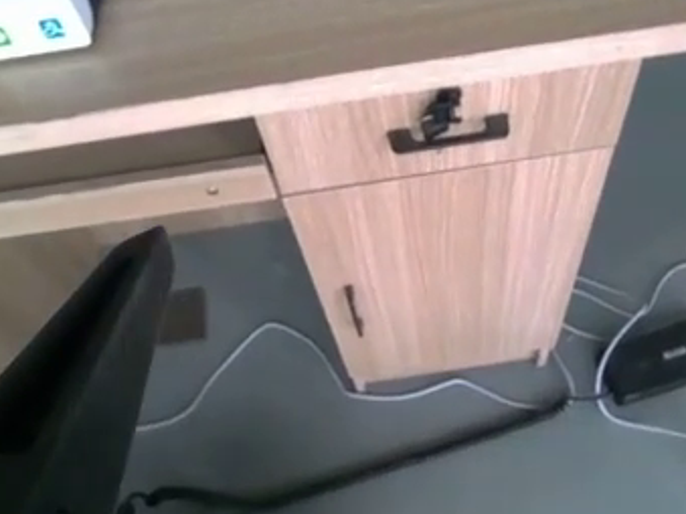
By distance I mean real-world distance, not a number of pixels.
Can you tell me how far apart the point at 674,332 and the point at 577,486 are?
317 mm

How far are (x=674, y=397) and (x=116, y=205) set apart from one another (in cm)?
94.8

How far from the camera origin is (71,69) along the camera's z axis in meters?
0.549

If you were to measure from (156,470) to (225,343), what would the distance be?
0.229 metres

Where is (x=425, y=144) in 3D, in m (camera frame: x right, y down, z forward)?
(0.076, -0.101, 0.589)

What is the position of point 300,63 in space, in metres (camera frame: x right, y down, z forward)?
(-0.032, -0.151, 0.518)

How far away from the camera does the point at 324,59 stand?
1.699 ft

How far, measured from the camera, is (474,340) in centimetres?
96.4

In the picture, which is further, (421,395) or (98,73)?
(421,395)

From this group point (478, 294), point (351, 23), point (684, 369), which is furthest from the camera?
point (684, 369)

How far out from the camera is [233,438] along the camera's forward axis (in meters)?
1.034

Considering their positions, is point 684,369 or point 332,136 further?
point 684,369

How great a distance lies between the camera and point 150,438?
1.054 metres

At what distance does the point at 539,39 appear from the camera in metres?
0.504

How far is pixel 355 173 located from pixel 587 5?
241mm

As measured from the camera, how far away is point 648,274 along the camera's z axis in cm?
115.5

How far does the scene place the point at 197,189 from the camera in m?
0.612

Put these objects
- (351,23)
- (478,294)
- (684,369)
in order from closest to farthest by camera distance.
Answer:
(351,23) < (478,294) < (684,369)

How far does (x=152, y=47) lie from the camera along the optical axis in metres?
0.551

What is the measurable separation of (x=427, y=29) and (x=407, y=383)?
70.6 centimetres

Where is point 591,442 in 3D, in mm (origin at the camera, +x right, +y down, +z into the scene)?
(417, 309, 1063)

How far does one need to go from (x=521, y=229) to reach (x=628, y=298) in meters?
0.523
